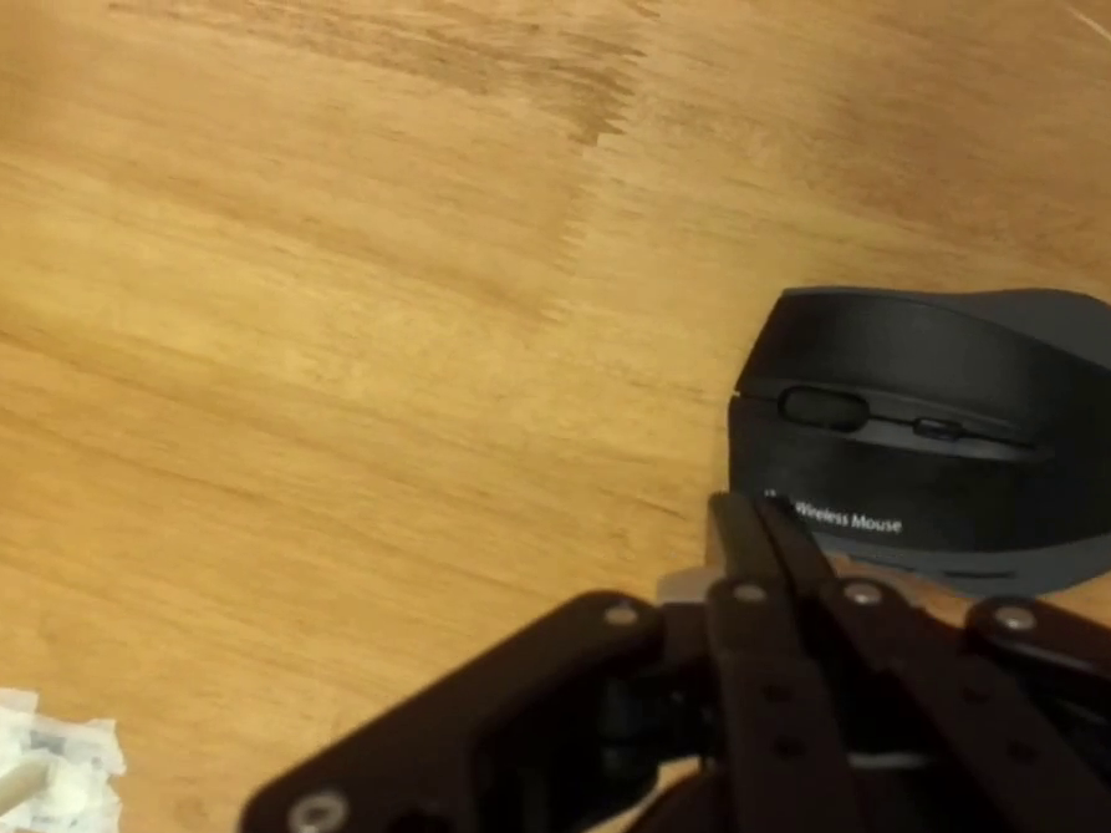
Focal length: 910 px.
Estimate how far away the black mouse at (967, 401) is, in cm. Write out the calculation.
True span ≈ 6.2 cm
Endpoints: (966, 591), (968, 294)
Apparent span = sqrt((968 - 966)^2 + (591 - 294)^2) = 297 px
Distance = focal length * true span / apparent span = 910 * 6.2 / 297 = 19.0 cm
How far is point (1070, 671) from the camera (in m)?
0.110
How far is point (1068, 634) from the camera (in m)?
0.116
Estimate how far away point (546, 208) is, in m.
0.227
